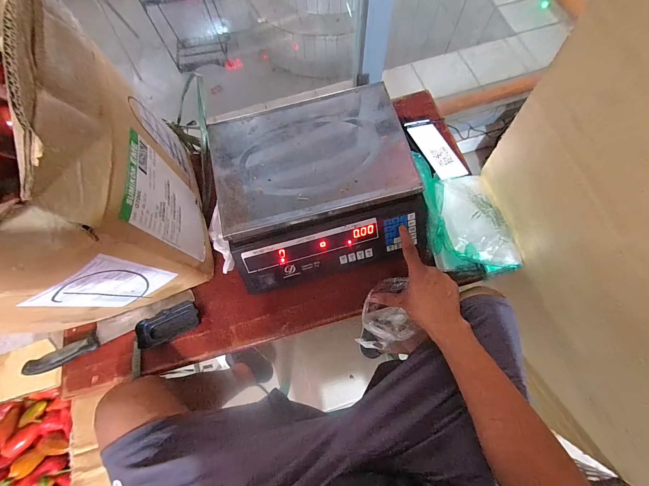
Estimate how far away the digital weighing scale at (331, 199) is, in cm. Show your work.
Edge pixels: (217, 207), (416, 169)
True size across the line of sight: about 37.3 cm
Size in the image = sqrt((416 - 217)^2 + (207 - 169)^2) = 203 px
Focal length: about 270 px
Depth = focal length * true size / size in the image = 270 * 37.3 / 203 = 49.6 cm
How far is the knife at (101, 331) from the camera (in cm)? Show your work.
Edge pixels: (21, 369), (194, 295)
True size across the line of sight: about 34.4 cm
Size in the image = sqrt((194 - 21)^2 + (369 - 295)^2) = 188 px
Depth = focal length * true size / size in the image = 270 * 34.4 / 188 = 49.4 cm
